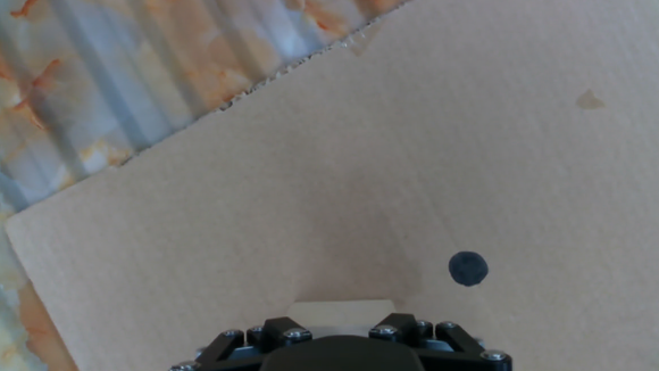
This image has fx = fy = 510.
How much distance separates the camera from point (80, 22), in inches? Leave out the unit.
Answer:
12.3
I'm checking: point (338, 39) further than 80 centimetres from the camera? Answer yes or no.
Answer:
no
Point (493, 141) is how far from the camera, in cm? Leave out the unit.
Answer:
30.7
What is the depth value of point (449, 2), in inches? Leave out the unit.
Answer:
12.2
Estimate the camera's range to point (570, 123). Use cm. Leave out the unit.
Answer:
30.7
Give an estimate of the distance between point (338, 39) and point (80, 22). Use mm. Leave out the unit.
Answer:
154
